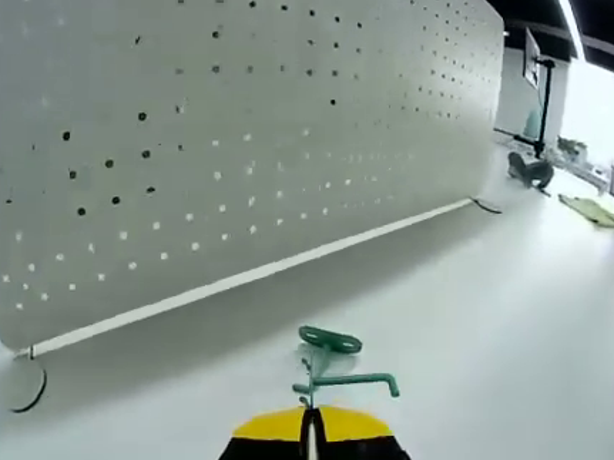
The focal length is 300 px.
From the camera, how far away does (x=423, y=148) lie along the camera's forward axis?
350 mm

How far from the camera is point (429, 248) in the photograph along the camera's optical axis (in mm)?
339

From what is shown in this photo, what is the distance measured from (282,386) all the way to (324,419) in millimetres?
96

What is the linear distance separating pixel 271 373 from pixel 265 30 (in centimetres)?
23.9

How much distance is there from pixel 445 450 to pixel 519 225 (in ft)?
1.461

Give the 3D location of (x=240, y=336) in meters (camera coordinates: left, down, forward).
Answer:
(0.049, 0.077, 0.207)

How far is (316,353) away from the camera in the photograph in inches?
7.70

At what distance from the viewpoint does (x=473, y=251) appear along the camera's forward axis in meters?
0.339

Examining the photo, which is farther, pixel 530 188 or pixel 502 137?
pixel 502 137

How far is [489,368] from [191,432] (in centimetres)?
21.2

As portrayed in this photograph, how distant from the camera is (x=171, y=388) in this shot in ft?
0.525

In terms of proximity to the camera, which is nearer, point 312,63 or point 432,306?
point 312,63

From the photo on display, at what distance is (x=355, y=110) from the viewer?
0.863 ft

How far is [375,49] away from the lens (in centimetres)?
24.5

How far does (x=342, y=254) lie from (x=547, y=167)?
841 millimetres

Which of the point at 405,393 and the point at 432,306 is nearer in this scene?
the point at 405,393

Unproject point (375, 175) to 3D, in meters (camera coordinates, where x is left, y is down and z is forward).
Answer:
(-0.073, -0.059, 0.315)

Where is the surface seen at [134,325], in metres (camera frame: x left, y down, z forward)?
(0.140, 0.073, 0.205)

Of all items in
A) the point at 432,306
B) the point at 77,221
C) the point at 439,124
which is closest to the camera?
the point at 77,221

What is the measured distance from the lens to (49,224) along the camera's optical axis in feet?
0.475

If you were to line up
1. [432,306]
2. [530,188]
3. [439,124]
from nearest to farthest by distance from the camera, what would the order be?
[432,306]
[439,124]
[530,188]

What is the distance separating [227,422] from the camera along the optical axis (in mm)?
144

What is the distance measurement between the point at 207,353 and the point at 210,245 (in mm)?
85
